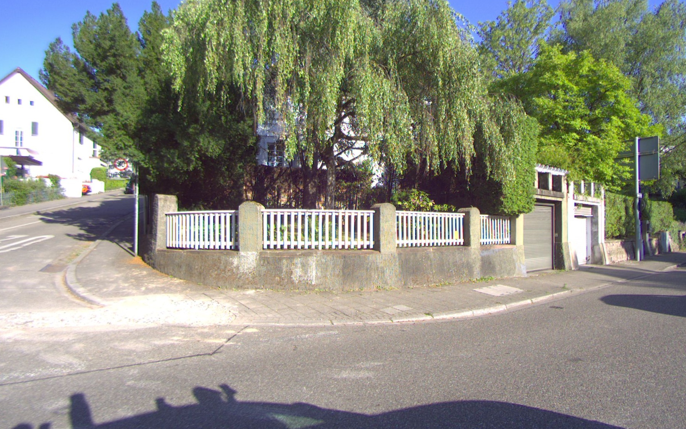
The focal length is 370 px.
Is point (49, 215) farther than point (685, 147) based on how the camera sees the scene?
No

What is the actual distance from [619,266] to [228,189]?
1495 centimetres

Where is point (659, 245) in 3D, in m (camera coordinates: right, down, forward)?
(19.44, 1.84, 22.83)

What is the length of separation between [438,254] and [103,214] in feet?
62.7

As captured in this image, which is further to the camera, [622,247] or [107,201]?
[107,201]

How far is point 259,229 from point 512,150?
23.7 feet

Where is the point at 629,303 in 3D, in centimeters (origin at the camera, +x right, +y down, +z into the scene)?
(552, 165, 717)

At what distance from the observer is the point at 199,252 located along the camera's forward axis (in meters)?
7.91

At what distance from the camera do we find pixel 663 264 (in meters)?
15.3

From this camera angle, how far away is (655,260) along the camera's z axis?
15.7m

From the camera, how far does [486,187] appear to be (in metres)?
10.6

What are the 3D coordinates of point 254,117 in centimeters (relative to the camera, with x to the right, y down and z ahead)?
(-146, -153, 614)

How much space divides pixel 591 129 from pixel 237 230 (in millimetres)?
21404

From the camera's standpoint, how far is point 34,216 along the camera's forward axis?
58.5ft

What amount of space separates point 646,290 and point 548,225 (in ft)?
16.0

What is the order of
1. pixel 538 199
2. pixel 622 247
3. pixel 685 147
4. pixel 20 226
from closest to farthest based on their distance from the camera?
1. pixel 538 199
2. pixel 20 226
3. pixel 622 247
4. pixel 685 147

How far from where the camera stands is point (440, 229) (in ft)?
36.9

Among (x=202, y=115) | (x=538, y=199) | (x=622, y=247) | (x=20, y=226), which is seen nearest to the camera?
(x=202, y=115)

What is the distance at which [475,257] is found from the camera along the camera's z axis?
32.3 ft

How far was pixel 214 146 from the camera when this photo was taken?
9434 millimetres

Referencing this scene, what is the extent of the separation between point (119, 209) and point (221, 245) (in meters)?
18.4

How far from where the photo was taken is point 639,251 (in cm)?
2025
